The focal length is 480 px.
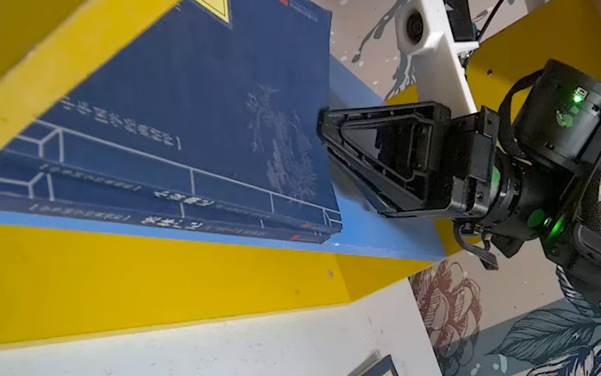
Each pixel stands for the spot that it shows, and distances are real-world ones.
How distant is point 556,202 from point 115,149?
1.004ft

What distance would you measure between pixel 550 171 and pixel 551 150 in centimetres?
2.0

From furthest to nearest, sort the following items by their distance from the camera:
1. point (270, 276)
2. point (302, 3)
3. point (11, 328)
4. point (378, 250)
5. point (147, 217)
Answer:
point (270, 276) → point (378, 250) → point (302, 3) → point (11, 328) → point (147, 217)

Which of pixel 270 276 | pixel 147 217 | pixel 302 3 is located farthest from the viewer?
pixel 270 276

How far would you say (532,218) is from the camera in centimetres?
34.2

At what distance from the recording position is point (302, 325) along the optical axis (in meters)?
0.509

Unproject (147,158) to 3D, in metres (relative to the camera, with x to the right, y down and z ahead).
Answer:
(-0.052, -0.009, 0.179)

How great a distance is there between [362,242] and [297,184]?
10.7 centimetres

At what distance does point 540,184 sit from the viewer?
0.340 m

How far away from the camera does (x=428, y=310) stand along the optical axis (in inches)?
35.01

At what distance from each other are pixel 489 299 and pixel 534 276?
87 mm

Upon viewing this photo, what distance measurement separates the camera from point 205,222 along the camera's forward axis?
19.9 cm

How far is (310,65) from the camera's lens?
1.033ft

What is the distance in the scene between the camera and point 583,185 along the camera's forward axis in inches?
12.85

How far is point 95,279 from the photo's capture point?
320 millimetres

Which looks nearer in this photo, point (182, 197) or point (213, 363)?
point (182, 197)

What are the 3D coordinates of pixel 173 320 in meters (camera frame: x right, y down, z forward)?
(-0.088, 0.089, 0.357)

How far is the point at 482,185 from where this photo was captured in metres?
0.288

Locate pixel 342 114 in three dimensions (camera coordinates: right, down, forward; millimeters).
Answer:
(27, -40, 296)

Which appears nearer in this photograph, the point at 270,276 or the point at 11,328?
the point at 11,328

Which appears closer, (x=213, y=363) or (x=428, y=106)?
(x=428, y=106)

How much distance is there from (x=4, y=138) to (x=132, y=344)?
9.65 inches

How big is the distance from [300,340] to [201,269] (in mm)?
148
